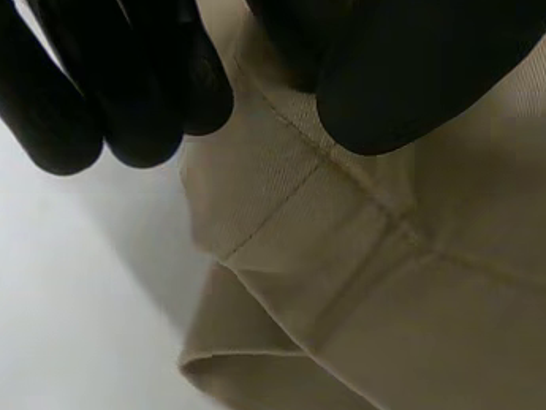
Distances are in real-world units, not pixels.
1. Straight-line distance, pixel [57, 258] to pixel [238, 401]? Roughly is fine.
9 centimetres.
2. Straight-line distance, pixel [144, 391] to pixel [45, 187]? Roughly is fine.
11 centimetres.
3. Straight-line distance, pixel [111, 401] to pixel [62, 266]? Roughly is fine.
6 centimetres.
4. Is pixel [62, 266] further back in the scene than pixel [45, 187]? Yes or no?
No.
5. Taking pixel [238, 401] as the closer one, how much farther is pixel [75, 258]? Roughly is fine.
6 centimetres.
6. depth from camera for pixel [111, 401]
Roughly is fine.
16 centimetres.
